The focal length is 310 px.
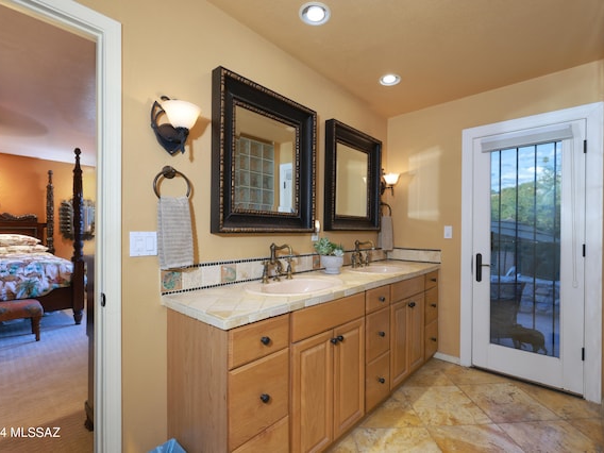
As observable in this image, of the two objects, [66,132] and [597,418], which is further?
[66,132]

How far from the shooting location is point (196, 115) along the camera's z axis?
1.50 meters

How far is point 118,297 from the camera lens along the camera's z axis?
1.38m

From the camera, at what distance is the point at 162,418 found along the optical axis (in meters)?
1.51

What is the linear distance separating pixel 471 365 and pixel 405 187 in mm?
1762

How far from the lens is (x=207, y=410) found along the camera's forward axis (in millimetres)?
1254

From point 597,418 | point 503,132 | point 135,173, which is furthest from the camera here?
point 503,132

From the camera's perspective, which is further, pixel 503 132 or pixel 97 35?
pixel 503 132

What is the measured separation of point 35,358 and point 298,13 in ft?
12.2

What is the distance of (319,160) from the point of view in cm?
246

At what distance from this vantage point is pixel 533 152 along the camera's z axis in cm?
246

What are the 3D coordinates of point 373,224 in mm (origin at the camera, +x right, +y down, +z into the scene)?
(704, -15, 2997)

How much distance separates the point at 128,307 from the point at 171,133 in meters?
0.84

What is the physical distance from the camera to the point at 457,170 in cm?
282

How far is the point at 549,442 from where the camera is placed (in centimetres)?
177

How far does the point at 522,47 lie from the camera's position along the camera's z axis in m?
2.02

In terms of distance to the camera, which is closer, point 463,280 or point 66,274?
point 463,280

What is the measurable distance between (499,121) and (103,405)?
10.8 feet

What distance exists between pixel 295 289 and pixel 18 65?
2.55m

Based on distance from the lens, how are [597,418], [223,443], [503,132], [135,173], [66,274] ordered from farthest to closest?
[66,274] → [503,132] → [597,418] → [135,173] → [223,443]

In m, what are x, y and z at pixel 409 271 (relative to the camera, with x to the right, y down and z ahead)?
(0.85, 0.36, 2.42)

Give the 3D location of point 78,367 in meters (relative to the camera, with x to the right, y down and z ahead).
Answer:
(-2.00, 1.26, 2.80)

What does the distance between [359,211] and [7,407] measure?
118 inches
